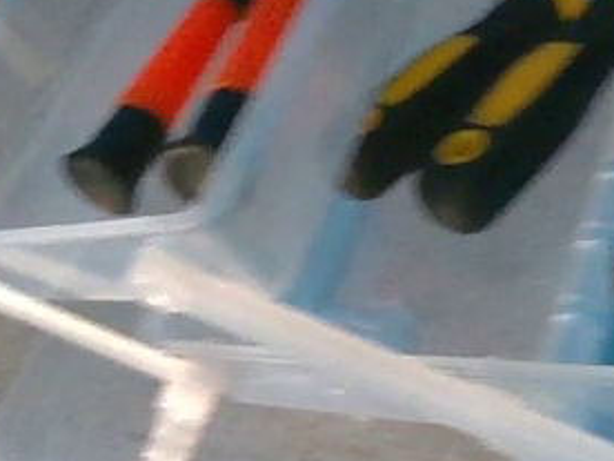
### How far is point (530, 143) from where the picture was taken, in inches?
6.2 inches.

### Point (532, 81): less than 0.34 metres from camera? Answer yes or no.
Yes.

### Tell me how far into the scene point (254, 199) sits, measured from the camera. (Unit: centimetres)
12.5 centimetres.

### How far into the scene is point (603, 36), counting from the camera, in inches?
6.6 inches.

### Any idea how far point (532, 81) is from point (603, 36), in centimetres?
1.6 centimetres.

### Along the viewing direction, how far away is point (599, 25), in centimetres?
16.8 centimetres.

